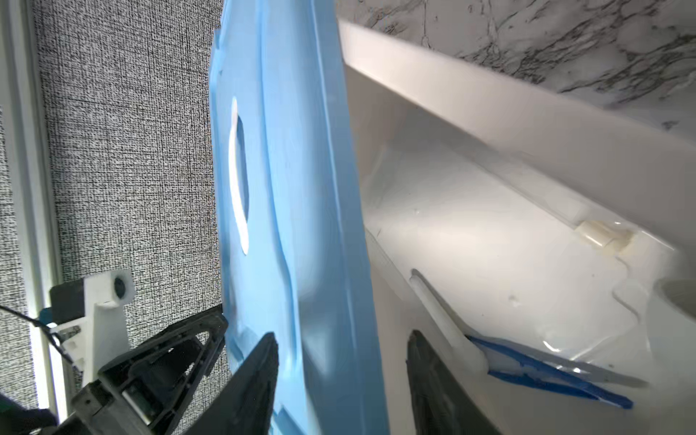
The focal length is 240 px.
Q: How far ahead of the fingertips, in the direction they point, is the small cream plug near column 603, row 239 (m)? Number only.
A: 0.071
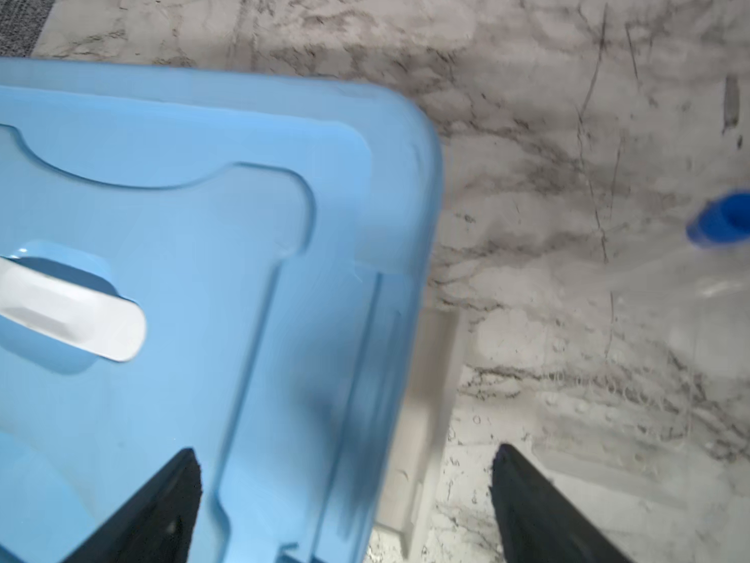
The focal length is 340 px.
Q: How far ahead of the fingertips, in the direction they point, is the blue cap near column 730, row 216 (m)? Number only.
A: 0.048
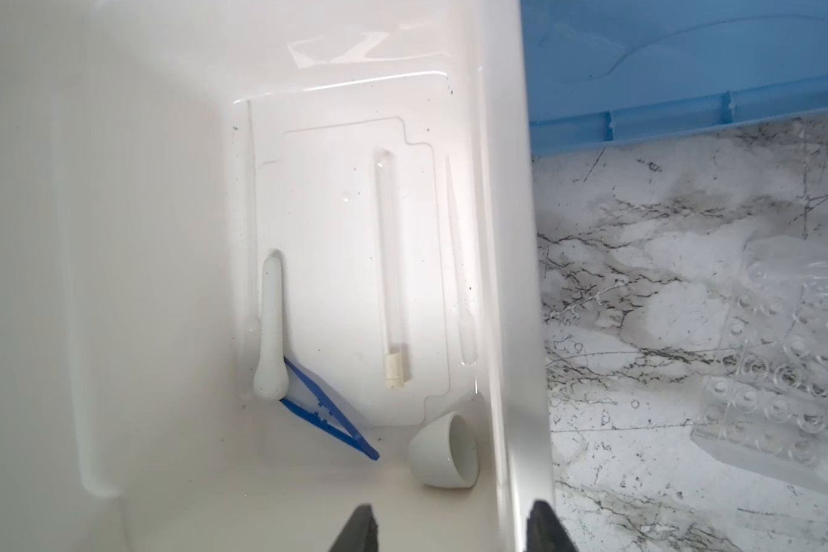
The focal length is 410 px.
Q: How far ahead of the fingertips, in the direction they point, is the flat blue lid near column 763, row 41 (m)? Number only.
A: 0.244
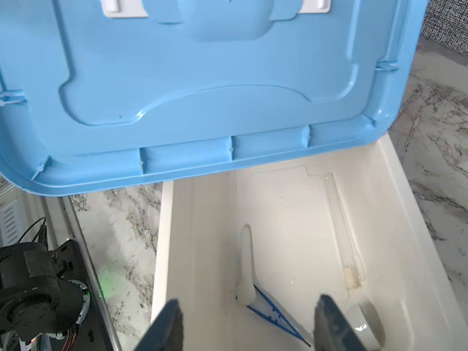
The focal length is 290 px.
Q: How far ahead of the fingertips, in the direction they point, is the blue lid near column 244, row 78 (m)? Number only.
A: 0.129
